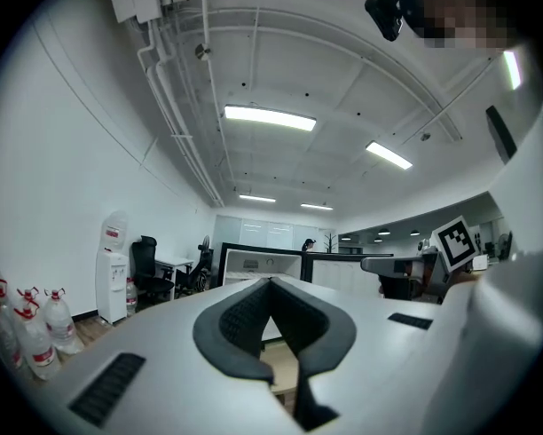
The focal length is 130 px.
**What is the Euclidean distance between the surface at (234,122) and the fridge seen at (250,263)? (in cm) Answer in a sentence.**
The actual distance between the surface at (234,122) and the fridge seen at (250,263) is close to 286 centimetres.

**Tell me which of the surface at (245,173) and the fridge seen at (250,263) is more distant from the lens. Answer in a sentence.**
Comparing the fridge seen at (250,263) and the surface at (245,173), the more distant object is the surface at (245,173).

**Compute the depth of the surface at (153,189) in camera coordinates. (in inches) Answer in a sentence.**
Looking through the camera, the surface at (153,189) is about 71 inches away.

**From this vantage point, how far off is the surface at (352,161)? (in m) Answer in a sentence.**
Relative to the camera, the surface at (352,161) sits at a depth of 3.15 metres.

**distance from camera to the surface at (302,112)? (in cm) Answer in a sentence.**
The distance between the lens and the surface at (302,112) is 208 centimetres.

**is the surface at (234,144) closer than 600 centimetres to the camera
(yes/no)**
Yes

